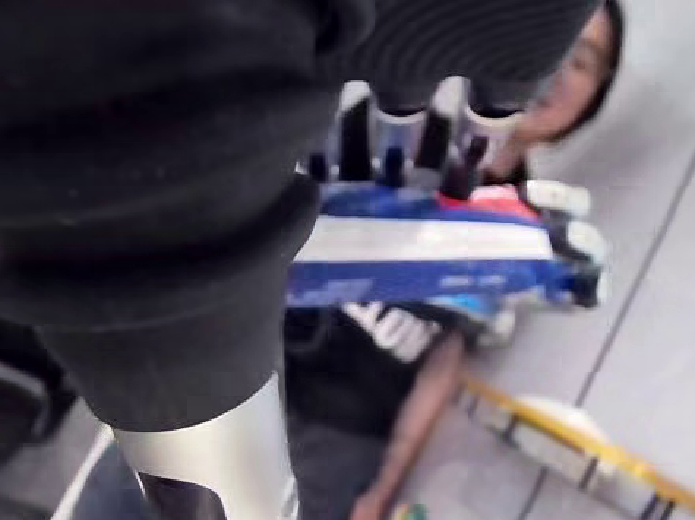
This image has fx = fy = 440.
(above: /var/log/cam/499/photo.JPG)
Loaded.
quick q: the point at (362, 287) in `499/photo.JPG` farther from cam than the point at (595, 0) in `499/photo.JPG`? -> Yes.
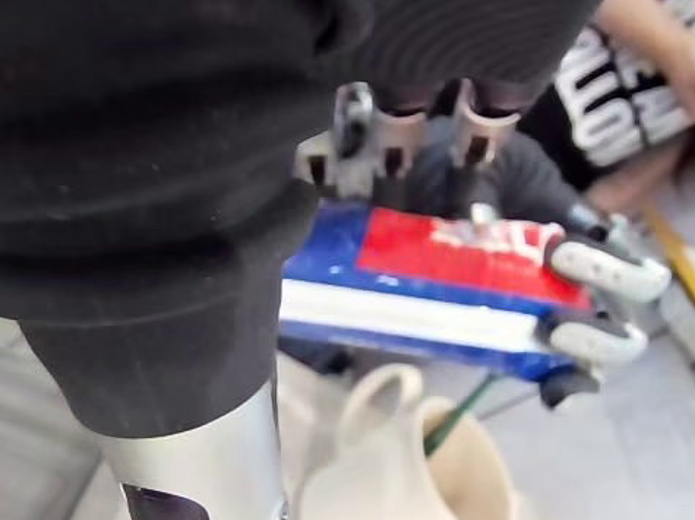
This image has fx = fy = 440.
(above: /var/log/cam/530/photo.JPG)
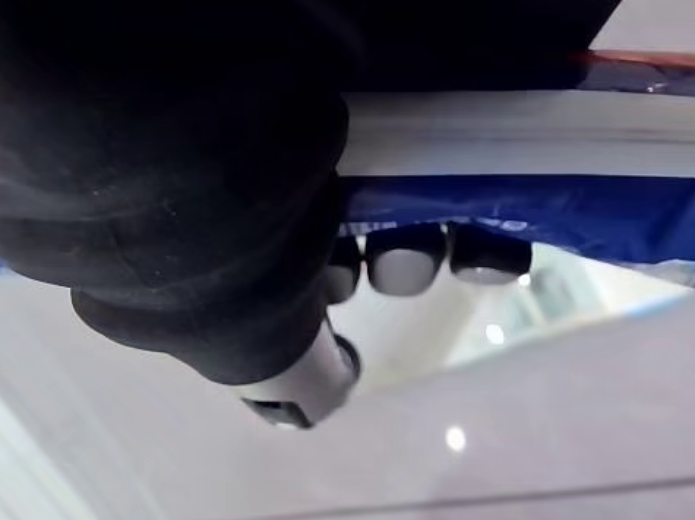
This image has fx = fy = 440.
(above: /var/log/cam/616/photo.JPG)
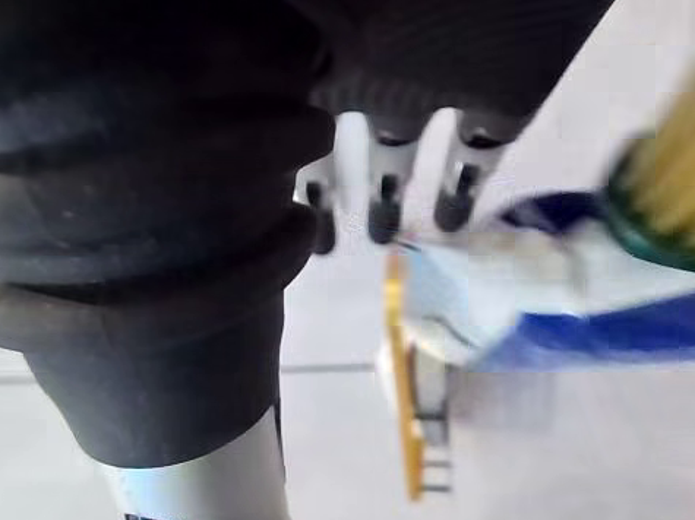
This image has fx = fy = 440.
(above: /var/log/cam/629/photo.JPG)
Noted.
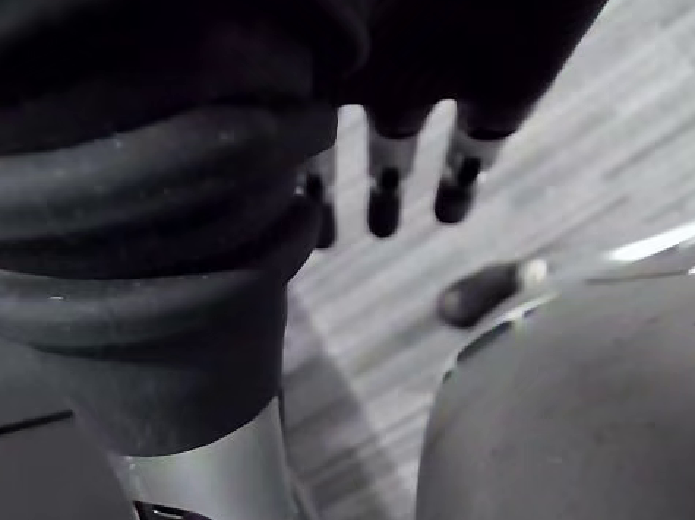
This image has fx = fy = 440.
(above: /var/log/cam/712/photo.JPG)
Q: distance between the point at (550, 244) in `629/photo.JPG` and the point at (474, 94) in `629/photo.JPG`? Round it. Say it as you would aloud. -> Seven centimetres.
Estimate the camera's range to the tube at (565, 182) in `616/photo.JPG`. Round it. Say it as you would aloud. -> Nine centimetres.
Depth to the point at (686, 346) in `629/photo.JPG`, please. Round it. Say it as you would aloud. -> Twelve centimetres.
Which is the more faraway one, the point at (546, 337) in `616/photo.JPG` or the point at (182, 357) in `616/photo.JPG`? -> The point at (546, 337) in `616/photo.JPG`.
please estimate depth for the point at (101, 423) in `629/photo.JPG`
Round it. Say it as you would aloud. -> Eight centimetres.
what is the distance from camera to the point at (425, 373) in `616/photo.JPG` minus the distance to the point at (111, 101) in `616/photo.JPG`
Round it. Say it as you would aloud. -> Fifty centimetres.
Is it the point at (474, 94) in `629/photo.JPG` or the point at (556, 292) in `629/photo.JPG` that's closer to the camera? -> The point at (474, 94) in `629/photo.JPG`.
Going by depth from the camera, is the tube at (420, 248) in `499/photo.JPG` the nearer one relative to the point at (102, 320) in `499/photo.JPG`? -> No.
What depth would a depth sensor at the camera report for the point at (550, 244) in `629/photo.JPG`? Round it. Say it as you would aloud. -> Fourteen centimetres.
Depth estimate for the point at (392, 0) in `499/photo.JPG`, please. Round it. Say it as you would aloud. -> Eight centimetres.
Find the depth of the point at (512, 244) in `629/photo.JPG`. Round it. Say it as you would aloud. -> Fourteen centimetres.
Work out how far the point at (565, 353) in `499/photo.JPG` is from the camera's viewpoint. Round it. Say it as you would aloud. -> Sixty-four centimetres.
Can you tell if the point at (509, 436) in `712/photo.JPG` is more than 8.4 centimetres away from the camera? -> Yes.
